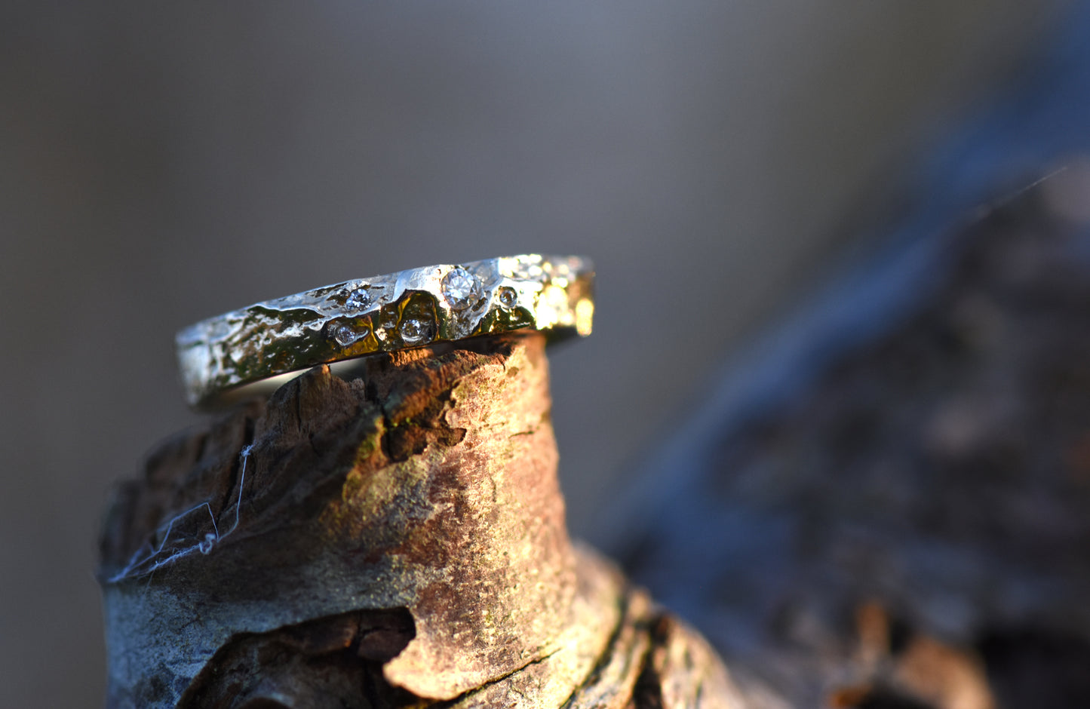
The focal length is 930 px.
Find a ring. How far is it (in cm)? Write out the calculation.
Pixel: (382, 319)
Opposite edges: (179, 358), (591, 280)
Apparent span = √((591 - 179)² + (358 - 280)²) = 419 px
True span ≈ 2.0 cm
Distance = focal length · true span / apparent span = 930 · 2.0 / 419 = 4.4 cm
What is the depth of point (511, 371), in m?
0.043
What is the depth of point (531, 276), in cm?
4.6
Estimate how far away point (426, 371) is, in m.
0.041
